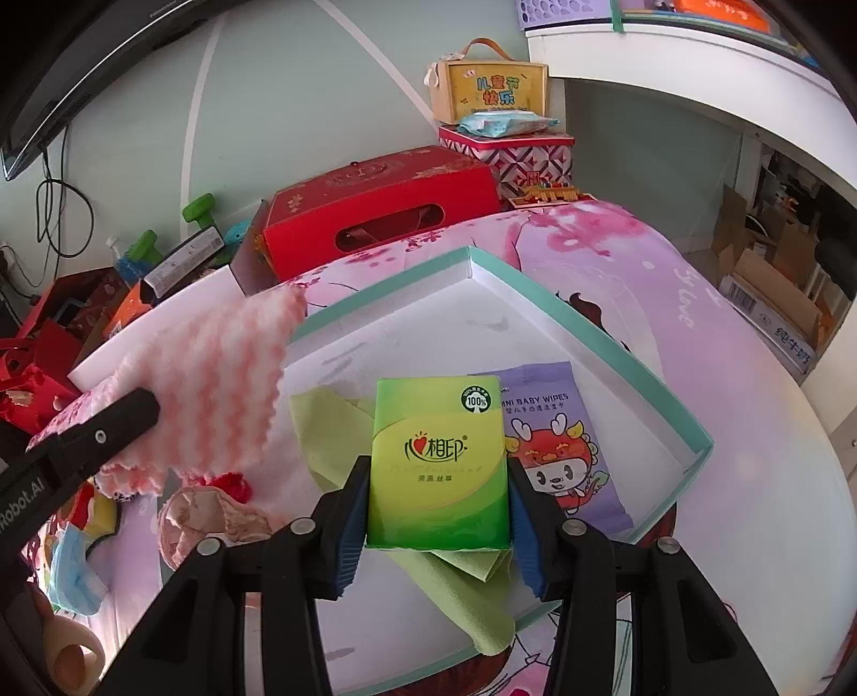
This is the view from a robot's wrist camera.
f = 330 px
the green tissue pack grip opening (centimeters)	4
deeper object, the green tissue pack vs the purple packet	purple packet
